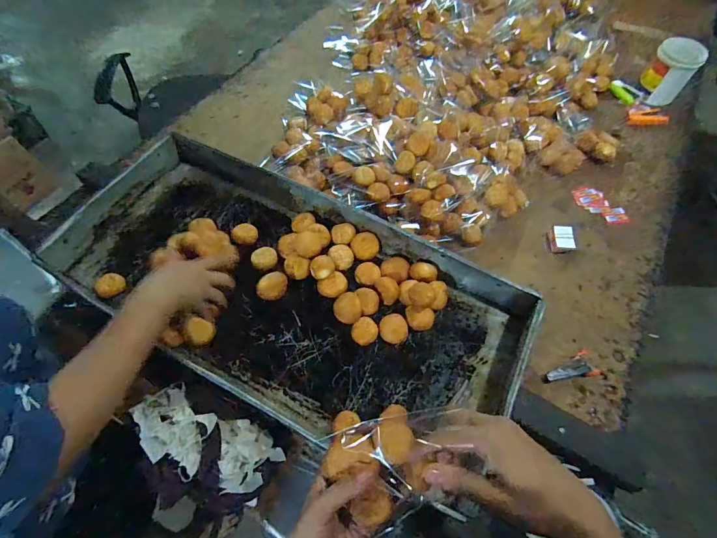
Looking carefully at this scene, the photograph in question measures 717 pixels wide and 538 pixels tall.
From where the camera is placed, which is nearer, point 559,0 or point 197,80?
point 559,0

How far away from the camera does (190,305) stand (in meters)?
0.620

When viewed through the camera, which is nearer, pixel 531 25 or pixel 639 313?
pixel 639 313

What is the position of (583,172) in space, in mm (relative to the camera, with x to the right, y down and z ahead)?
(545, -232, 922)

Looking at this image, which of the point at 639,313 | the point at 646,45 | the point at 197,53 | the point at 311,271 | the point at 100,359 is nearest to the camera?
the point at 100,359

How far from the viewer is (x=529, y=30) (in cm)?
104.3

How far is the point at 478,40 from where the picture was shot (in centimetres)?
101.6

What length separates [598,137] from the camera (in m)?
0.939

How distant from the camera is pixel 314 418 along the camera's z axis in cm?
60.2

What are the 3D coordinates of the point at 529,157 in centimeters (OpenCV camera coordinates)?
(42.2, -27.5, 94.0)

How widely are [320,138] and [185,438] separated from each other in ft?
2.286

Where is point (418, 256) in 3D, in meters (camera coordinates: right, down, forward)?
(0.114, -0.023, 0.725)

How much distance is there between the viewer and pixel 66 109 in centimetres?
194.3

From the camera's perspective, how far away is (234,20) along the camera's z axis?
7.717ft

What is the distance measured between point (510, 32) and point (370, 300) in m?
0.917

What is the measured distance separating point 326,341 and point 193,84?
1423 mm

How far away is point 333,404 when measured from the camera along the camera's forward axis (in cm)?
61.2

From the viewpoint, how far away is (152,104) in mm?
1564

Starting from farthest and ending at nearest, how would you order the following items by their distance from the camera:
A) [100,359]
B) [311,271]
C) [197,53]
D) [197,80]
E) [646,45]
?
[197,53], [197,80], [646,45], [311,271], [100,359]

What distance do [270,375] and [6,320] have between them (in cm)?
37.1

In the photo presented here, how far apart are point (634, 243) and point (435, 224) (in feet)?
1.471

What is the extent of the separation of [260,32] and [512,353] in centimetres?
245.5

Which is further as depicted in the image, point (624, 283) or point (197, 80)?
point (197, 80)
